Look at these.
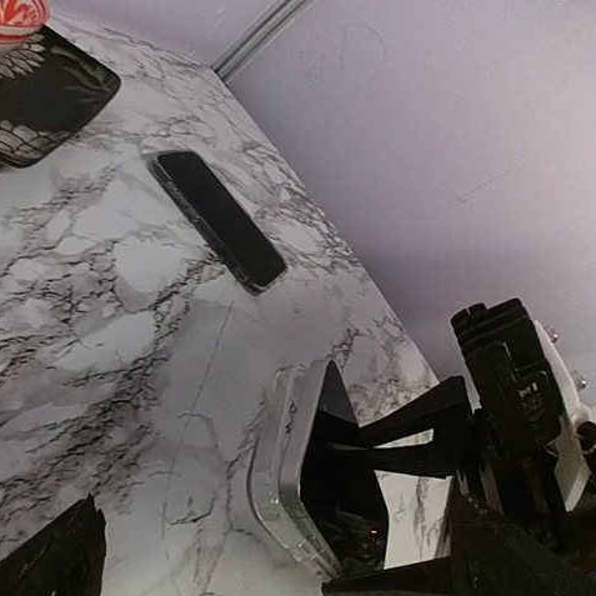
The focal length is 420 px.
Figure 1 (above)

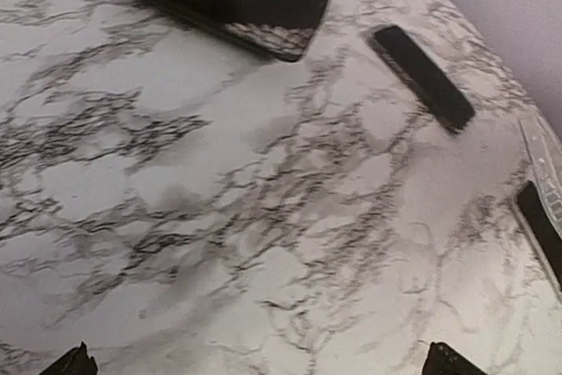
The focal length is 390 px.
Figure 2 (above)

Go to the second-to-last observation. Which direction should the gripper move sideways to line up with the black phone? Left
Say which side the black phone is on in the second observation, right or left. Right
